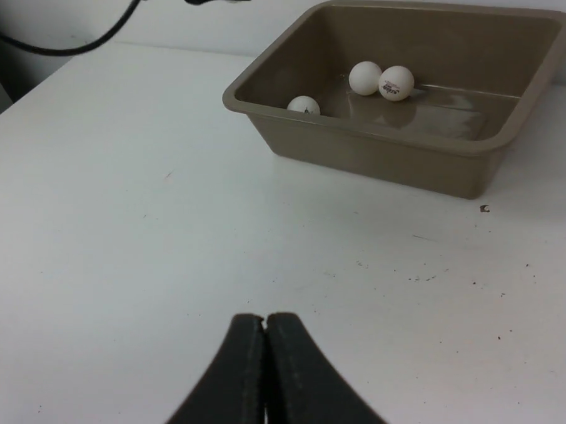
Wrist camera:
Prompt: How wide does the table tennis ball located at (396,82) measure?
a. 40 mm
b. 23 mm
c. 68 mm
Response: a. 40 mm

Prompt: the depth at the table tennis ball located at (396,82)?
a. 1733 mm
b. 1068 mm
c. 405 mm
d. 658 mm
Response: d. 658 mm

